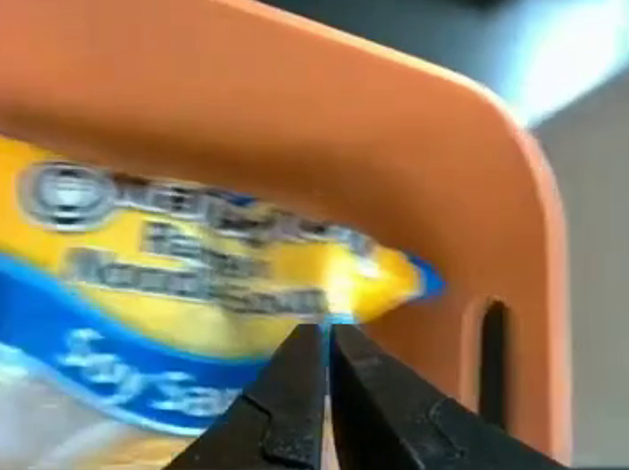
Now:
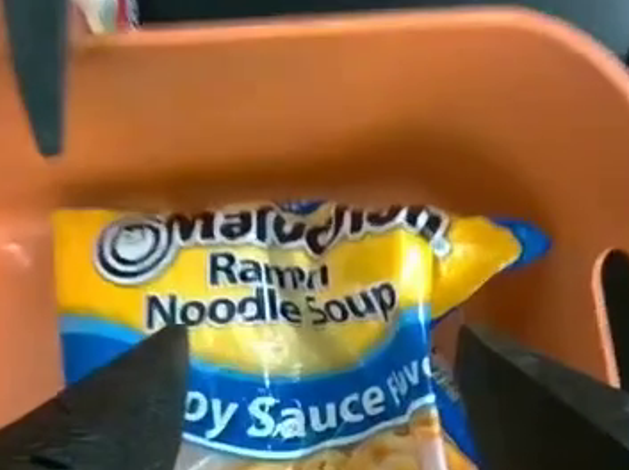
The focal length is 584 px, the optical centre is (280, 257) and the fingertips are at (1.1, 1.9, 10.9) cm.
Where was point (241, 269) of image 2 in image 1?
[174, 243]
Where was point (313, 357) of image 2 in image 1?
[235, 342]
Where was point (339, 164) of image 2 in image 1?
[280, 168]
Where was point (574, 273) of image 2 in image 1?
[461, 314]
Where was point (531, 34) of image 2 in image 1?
[481, 104]
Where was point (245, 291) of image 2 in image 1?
[176, 265]
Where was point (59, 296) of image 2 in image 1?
out of view
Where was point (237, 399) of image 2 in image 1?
[150, 370]
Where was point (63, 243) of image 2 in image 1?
out of view
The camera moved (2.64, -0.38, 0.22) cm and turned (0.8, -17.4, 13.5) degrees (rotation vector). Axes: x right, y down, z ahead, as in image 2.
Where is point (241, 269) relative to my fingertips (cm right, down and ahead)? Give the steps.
Match in image 1: (174, 243)
Lens distortion: small
Without the rotation = (174, 243) rotated by (-0.8, 17.4, -13.5) degrees = (352, 255)
Parallax in x = 352 - 241 = 111 px
Pixels from centre = 352 - 280 = 72 px
Depth = (focal length * move right - pixels from centre * move ahead) / parallax = (584 * 2.64 - 72 * 0.22) / 111 = (1541.76 - 15.84) / 111 = 1525.92 / 111 = 13.7 cm
Right of the camera = (x - centre x) * depth / focal length = (241 - 280) * 13.7 / 584 = -0.9 cm
Down from the camera = (y - centre y) * depth / focal length = (269 - 257) * 13.7 / 584 = 0.3 cm
From the fingertips = (right, down, depth) - fingertips = (-0.9, 0.3, 13.7) - (1.1, 1.9, 10.9) = (-2.0, -1.6, 2.8) cm
Between the fingers? no
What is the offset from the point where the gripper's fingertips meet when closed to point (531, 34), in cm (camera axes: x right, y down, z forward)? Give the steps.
Match in image 1: (481, 104)
Lens distortion: small
Without the rotation = (481, 104) rotated by (-0.8, 17.4, -13.5) degrees = (656, 17)
Parallax in x = 656 - 531 = 125 px
Pixels from centre = 656 - 280 = 376 px
Depth = (focal length * move right - pixels from centre * move ahead) / parallax = (584 * 2.64 - 376 * 0.22) / 125 = (1541.76 - 82.72) / 125 = 1459.04 / 125 = 11.7 cm
Right of the camera = (x - centre x) * depth / focal length = (531 - 280) * 11.7 / 584 = 5.0 cm
Down from the camera = (y - centre y) * depth / focal length = (34 - 257) * 11.7 / 584 = -4.5 cm
From the fingertips = (right, down, depth) - fingertips = (5.0, -4.5, 11.7) - (1.1, 1.9, 10.9) = (3.9, -6.4, 0.8) cm
Between the fingers? no
